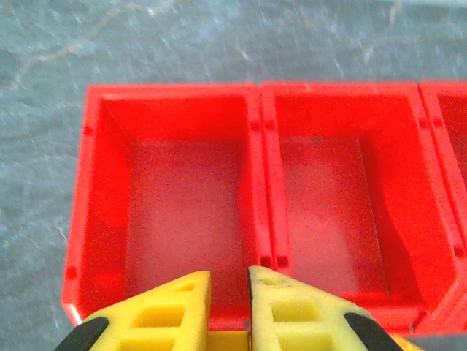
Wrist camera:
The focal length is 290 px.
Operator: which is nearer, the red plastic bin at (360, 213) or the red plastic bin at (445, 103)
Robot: red plastic bin at (445, 103)
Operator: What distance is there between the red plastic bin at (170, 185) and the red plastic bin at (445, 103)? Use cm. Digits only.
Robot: 23.3
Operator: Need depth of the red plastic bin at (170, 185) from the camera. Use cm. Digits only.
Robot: 25.8
